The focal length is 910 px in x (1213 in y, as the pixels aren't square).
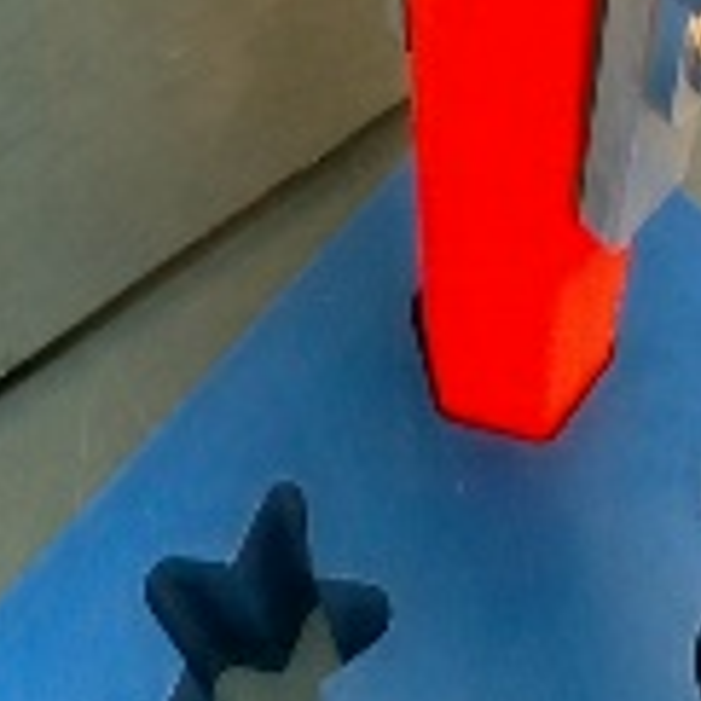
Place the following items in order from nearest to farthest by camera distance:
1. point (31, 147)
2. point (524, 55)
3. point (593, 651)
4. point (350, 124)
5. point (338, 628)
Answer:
1. point (524, 55)
2. point (593, 651)
3. point (338, 628)
4. point (31, 147)
5. point (350, 124)

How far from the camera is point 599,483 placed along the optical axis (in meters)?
0.164

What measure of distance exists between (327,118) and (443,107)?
0.147 meters

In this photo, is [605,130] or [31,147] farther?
[31,147]

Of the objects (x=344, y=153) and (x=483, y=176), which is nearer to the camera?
(x=483, y=176)

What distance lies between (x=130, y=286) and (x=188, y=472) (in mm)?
96

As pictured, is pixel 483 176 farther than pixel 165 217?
No

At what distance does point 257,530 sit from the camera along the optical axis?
174 millimetres

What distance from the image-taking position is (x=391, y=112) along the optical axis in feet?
0.932

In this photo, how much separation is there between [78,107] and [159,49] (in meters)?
0.024

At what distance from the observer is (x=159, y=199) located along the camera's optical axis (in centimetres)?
26.1

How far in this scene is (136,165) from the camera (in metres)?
0.258

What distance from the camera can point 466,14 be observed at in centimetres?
11.6

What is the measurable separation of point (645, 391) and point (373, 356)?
5.4 cm

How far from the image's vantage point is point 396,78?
0.276 meters

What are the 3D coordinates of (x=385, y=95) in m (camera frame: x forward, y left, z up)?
(0.275, -0.011, 0.058)

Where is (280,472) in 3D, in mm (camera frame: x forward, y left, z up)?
(175, 12, -17)

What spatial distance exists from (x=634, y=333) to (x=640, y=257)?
1.5cm

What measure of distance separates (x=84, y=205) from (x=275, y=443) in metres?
0.106

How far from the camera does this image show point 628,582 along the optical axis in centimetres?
15.5

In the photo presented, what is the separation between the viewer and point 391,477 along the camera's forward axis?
17.0 cm

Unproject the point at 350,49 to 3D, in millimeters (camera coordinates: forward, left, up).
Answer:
(270, 0, 68)

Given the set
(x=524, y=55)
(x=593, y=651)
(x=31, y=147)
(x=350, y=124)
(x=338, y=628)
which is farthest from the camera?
(x=350, y=124)
